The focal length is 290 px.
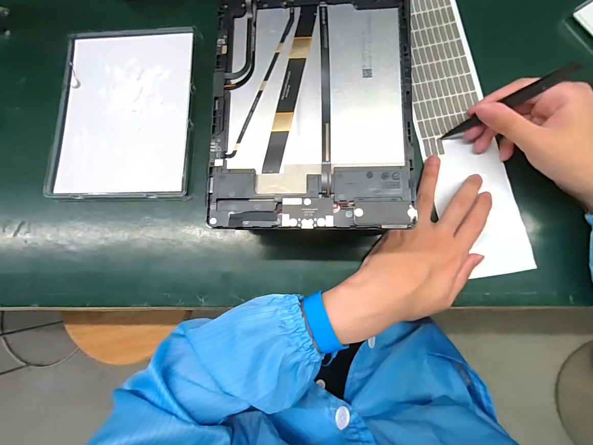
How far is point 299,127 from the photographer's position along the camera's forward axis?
219 millimetres

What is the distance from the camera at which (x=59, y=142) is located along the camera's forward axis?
34.9 centimetres

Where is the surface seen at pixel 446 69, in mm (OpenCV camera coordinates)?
(169, -172, 331)

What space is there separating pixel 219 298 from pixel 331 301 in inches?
5.01

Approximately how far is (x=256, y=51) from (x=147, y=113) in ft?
0.601

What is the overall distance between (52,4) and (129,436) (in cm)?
54.3

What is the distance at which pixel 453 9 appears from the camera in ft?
1.112

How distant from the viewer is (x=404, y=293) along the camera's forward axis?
25.8 cm

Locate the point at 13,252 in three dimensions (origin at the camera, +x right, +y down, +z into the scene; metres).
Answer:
(-0.329, 0.035, 0.341)

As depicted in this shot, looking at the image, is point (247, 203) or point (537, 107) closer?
point (247, 203)

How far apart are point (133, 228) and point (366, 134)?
27.4cm

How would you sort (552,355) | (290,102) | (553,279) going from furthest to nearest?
(552,355), (553,279), (290,102)

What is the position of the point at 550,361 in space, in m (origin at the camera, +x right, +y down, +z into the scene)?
(0.807, 0.441, 0.936)

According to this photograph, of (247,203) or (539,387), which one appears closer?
(247,203)

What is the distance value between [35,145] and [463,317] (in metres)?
1.179

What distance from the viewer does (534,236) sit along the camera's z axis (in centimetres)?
29.2

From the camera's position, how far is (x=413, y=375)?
38.2 cm

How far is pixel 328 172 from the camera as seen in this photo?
0.209 m

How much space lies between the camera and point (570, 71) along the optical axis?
24.4cm

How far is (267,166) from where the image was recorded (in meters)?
0.217

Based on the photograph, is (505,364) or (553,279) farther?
(505,364)

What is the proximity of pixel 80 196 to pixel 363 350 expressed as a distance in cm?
38.8

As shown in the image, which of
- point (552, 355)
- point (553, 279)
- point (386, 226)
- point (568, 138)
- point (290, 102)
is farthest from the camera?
point (552, 355)
